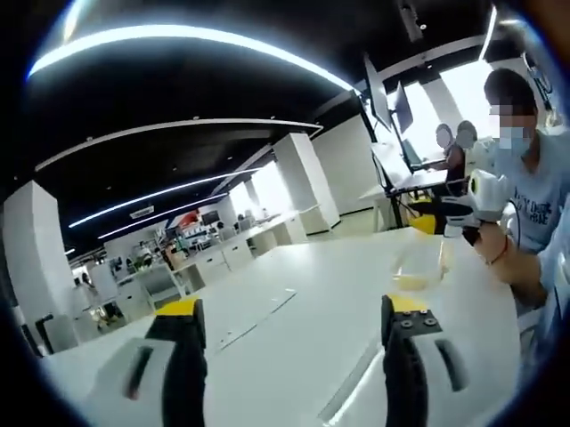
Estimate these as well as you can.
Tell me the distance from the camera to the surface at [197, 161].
13 feet.
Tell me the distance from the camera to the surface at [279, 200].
20 feet.
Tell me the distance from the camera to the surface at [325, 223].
16 feet.
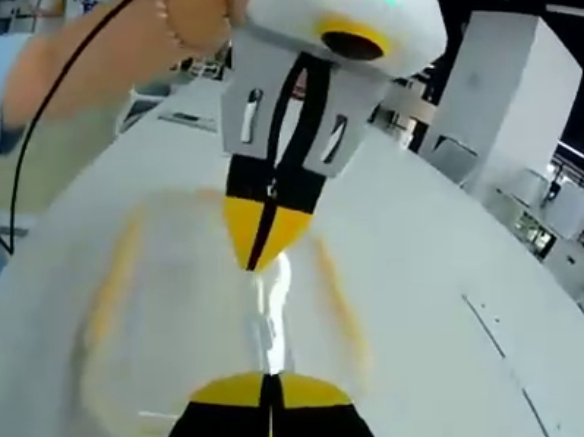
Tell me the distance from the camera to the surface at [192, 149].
2 feet.
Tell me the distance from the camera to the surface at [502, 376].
1 foot.
